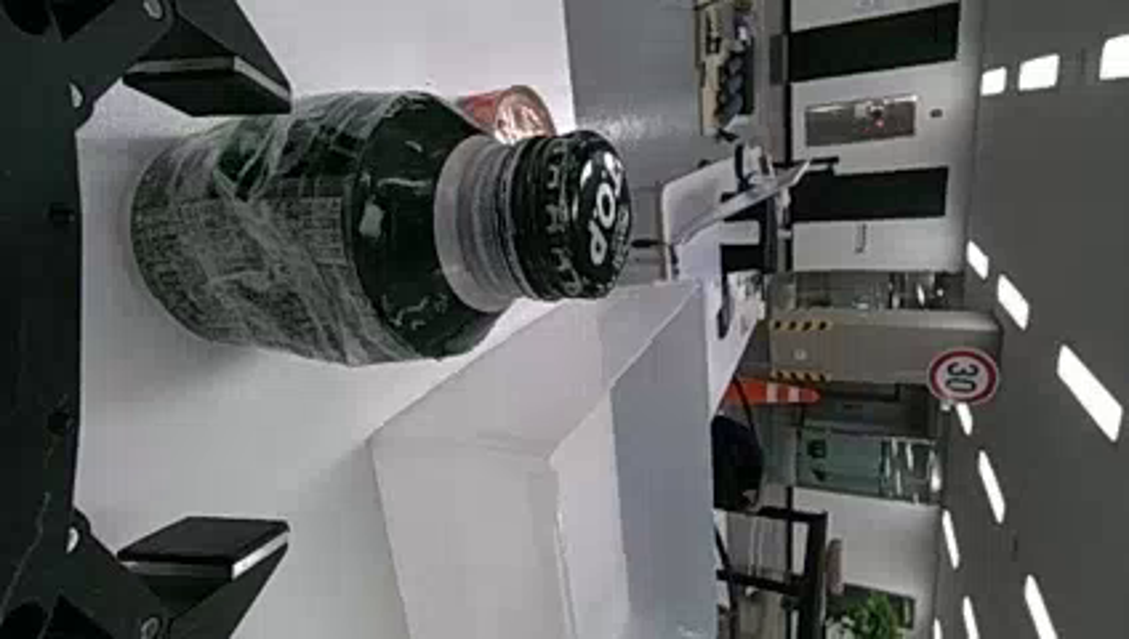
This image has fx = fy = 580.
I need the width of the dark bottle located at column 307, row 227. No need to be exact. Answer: around 6 cm
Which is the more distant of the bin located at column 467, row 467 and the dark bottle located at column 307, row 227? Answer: the bin
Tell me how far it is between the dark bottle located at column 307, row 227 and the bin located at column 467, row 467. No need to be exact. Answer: around 12 cm
